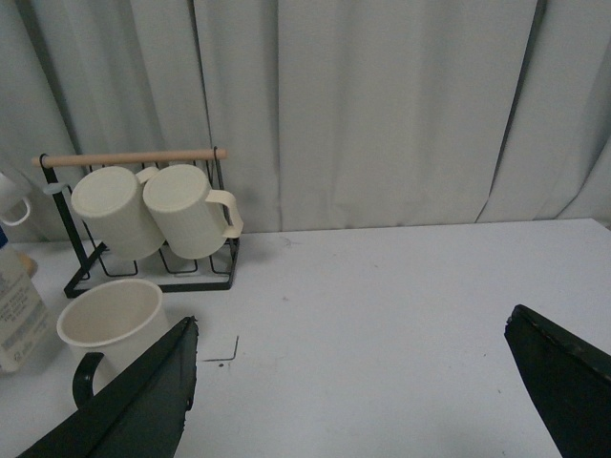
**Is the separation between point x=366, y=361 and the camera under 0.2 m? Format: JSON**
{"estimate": false}

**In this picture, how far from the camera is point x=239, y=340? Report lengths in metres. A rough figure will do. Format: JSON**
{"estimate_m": 0.45}

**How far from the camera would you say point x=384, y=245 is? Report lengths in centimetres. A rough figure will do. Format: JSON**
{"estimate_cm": 62}

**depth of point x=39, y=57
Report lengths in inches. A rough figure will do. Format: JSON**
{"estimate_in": 19}

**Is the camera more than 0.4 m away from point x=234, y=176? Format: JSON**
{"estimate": true}

